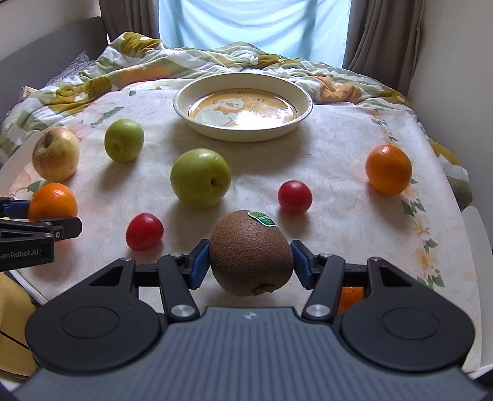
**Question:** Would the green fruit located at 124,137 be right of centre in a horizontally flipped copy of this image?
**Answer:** Yes.

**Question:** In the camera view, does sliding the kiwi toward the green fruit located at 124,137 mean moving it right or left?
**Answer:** Left.

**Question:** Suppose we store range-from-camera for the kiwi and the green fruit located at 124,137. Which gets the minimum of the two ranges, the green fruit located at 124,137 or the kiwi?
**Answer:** The kiwi.

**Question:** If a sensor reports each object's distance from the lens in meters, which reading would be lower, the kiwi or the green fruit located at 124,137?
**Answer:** The kiwi.

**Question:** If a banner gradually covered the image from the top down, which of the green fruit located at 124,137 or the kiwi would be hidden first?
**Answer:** The green fruit.

